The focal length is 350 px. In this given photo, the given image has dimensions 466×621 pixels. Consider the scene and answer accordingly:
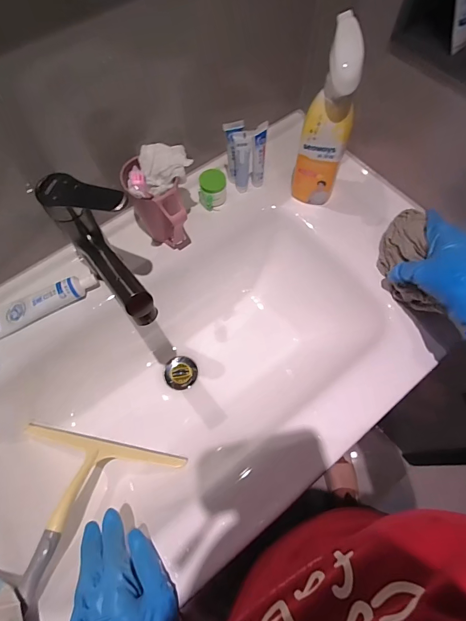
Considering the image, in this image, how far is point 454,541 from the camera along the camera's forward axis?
8.42 inches

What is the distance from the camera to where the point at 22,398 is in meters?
0.517

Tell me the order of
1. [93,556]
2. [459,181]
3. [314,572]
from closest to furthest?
[314,572] → [93,556] → [459,181]

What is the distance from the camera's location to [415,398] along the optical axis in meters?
1.208

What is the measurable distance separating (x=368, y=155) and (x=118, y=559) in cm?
68.5

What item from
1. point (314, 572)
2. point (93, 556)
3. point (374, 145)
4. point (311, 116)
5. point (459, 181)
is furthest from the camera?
point (374, 145)

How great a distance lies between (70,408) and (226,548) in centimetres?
31.4

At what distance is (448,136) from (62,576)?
2.554ft

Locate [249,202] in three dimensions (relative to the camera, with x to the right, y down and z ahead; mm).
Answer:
(29, -184, 605)

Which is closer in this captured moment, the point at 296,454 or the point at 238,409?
the point at 296,454

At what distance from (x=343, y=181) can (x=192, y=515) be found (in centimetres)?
56.0

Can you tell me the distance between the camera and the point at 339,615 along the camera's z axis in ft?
0.658

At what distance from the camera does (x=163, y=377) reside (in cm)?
62.3

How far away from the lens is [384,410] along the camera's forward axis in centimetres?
46.3

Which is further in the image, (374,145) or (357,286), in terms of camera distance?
(374,145)

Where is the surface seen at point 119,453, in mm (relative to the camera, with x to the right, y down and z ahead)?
(-162, 204, 505)

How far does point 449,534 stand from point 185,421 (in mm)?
418

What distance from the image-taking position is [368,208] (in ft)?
1.956

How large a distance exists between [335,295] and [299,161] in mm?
214

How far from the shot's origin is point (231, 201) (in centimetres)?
60.4

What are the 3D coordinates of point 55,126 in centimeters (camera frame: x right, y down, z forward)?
(-25.3, -26.2, 50.5)

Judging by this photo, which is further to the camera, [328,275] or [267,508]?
[328,275]

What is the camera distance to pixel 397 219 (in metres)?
0.502
